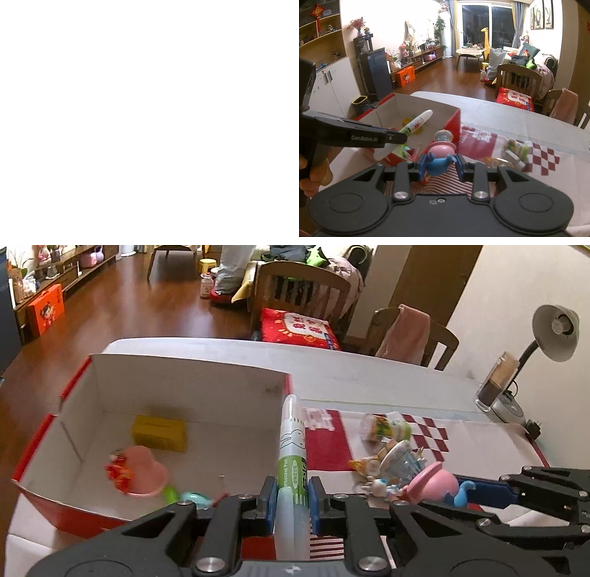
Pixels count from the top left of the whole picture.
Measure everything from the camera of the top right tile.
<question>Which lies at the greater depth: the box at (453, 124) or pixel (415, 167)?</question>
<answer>The box at (453, 124)</answer>
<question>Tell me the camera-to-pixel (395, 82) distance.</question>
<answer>257.2 cm</answer>
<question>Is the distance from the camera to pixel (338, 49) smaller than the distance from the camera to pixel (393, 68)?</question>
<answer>Yes</answer>
